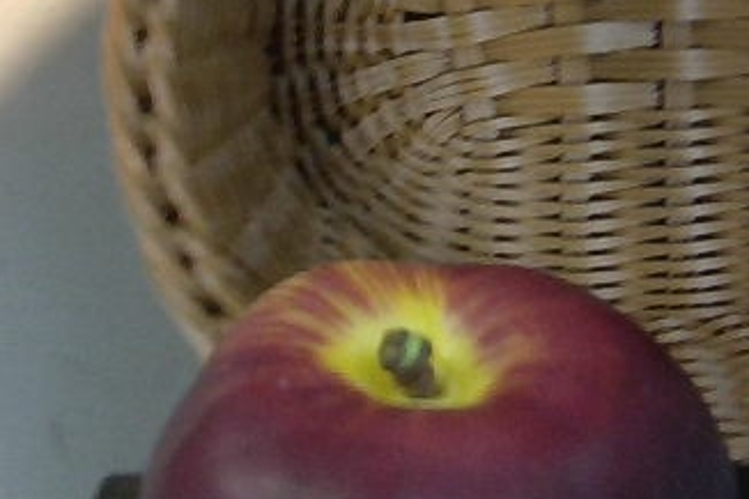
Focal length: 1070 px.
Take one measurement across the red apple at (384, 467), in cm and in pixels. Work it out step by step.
Physical span ≈ 7.5 cm
Edge pixels: (148, 467), (731, 467)
Span in the image = 731 − 148 = 583 px
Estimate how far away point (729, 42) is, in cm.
31.7
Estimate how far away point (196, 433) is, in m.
0.135
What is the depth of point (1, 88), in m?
0.305
